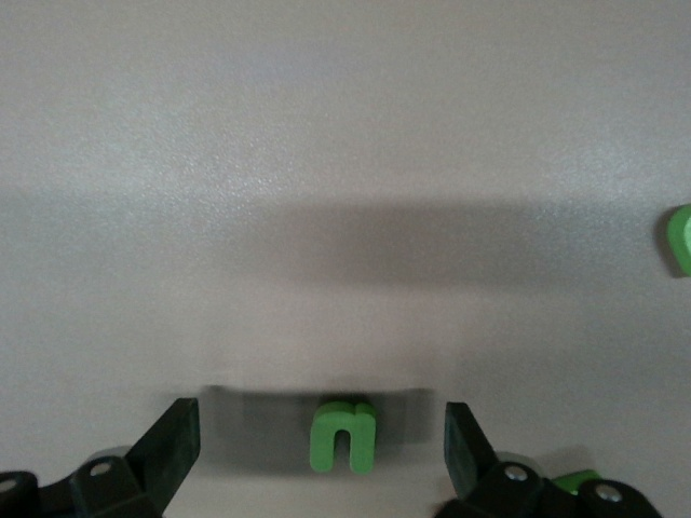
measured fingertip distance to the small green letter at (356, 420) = 20 mm
